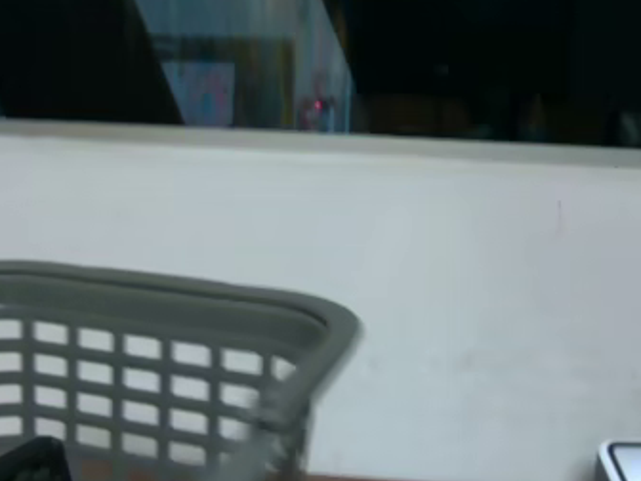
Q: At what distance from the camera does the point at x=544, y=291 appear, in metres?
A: 0.631 m.
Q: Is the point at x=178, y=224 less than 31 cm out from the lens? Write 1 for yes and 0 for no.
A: 0
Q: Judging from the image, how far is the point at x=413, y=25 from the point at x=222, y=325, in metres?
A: 0.409 m.
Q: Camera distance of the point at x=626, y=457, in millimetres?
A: 575 mm.
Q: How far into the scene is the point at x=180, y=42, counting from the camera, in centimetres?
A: 68.7 cm.
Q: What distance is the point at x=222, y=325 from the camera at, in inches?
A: 15.3 in.
